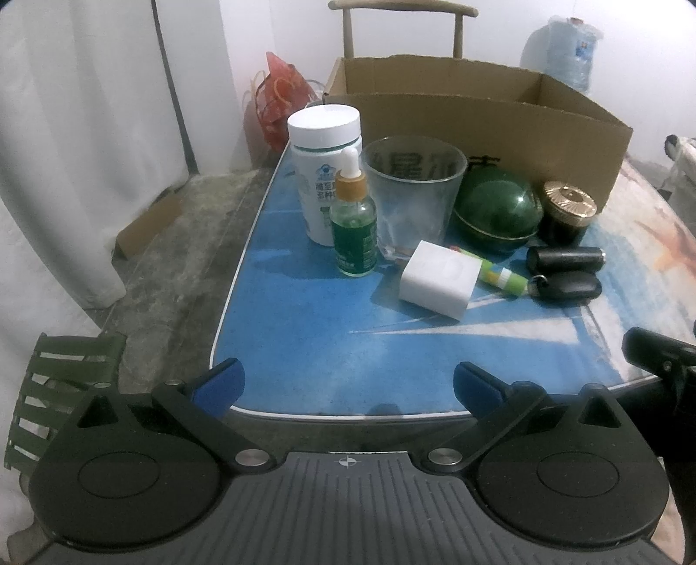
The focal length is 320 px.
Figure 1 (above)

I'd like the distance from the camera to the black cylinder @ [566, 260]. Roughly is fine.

225 millimetres

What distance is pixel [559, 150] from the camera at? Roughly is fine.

241 millimetres

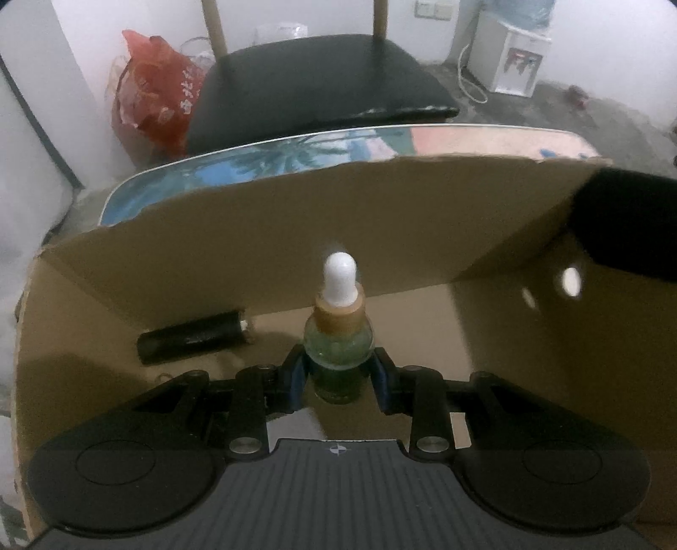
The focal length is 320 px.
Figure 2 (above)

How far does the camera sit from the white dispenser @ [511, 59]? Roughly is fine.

942 millimetres

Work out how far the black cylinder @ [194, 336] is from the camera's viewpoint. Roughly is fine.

179 millimetres

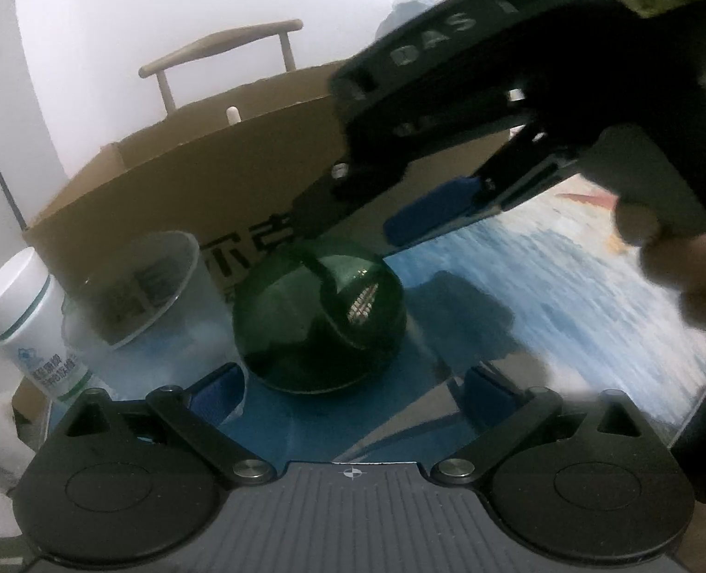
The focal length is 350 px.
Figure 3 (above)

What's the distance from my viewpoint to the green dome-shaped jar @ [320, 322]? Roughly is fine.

126 millimetres

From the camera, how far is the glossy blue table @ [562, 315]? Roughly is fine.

178 millimetres

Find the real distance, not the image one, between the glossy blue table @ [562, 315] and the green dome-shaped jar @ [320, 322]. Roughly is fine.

145 millimetres

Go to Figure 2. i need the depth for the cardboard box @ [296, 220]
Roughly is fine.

136 millimetres

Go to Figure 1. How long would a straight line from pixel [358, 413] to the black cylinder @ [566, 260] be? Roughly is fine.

202 millimetres

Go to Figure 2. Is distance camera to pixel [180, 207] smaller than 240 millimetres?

yes

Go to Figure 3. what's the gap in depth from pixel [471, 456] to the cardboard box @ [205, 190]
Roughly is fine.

97 millimetres

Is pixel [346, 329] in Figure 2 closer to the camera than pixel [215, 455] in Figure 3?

no

